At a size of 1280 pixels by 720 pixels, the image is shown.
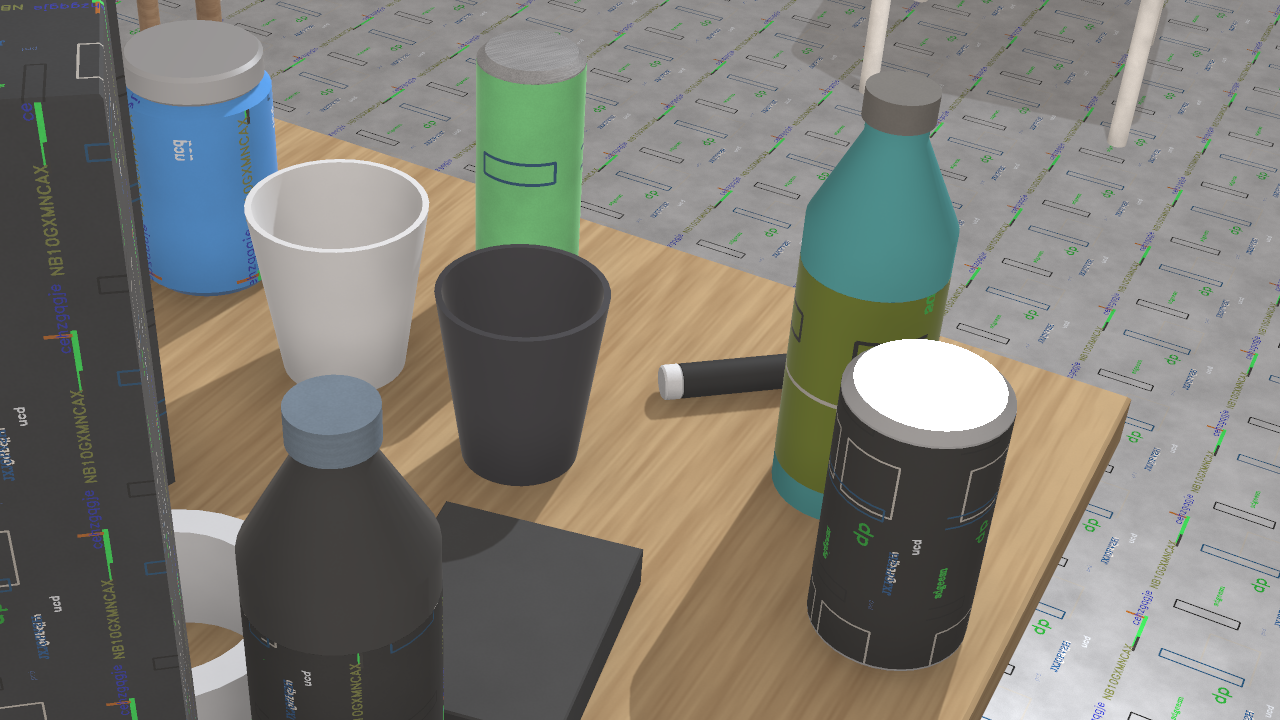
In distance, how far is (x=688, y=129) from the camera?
2.556m

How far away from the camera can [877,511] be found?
2.150 feet

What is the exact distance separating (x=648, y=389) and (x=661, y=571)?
12.9 cm

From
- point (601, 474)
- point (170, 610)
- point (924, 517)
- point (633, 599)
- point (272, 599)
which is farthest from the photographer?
point (601, 474)

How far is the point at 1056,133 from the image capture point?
261.4cm

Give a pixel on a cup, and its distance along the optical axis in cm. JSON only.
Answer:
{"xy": [521, 377], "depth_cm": 73.7}

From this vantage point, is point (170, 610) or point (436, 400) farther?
point (436, 400)

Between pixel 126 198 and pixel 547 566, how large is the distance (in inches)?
12.71

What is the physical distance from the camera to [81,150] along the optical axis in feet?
1.224

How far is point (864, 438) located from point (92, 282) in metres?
0.328

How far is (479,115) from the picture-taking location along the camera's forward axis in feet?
2.775

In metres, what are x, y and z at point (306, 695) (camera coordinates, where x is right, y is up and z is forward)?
(-0.106, -0.106, 0.554)

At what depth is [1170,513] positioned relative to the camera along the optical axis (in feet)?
6.249

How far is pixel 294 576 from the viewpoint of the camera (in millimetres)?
532

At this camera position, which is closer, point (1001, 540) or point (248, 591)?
point (248, 591)

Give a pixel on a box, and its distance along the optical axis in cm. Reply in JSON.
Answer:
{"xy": [527, 614], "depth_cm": 68.6}

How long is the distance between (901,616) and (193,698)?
10.91 inches

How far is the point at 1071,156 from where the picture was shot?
8.391ft

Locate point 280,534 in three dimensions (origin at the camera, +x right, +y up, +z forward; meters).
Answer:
(-0.110, -0.053, 0.534)
